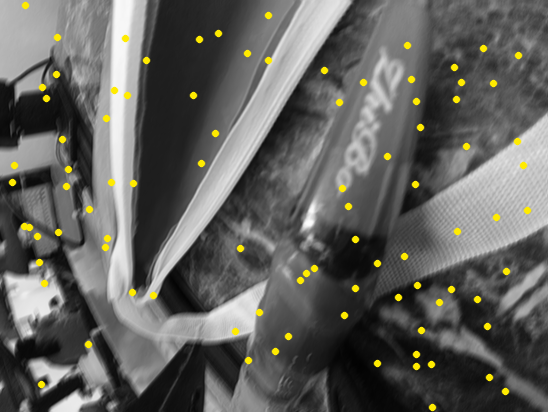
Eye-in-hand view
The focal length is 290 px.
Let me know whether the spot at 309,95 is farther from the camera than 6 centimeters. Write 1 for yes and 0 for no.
1
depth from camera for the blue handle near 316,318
5.8 centimeters
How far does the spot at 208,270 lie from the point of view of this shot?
14.0 centimeters
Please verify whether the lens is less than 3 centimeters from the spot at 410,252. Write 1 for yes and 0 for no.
0
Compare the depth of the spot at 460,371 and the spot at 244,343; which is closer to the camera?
the spot at 460,371
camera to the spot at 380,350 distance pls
8.2 centimeters
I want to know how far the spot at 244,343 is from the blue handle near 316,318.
9.2 centimeters
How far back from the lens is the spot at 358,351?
8.8 centimeters
